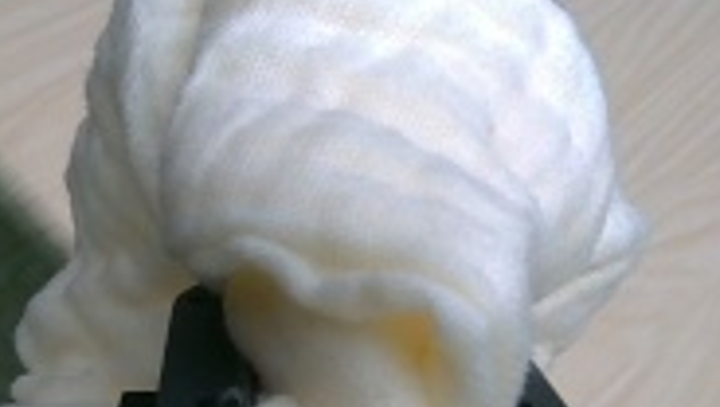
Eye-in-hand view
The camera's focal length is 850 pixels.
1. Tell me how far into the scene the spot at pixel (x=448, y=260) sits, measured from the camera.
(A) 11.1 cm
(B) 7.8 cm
(B) 7.8 cm
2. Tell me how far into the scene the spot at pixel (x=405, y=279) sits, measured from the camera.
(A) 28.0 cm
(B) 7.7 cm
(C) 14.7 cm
(B) 7.7 cm
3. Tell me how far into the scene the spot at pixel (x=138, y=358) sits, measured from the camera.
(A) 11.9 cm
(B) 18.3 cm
(A) 11.9 cm
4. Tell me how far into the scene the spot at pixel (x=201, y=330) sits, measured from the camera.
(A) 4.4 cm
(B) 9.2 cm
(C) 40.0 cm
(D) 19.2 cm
(B) 9.2 cm
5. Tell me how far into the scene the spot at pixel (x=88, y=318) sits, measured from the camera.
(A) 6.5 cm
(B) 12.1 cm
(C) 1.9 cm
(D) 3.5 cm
(B) 12.1 cm
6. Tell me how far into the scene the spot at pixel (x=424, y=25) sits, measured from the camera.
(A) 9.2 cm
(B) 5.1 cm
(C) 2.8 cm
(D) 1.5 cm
(A) 9.2 cm
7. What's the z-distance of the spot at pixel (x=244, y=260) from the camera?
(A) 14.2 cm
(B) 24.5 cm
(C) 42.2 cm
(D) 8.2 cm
(D) 8.2 cm
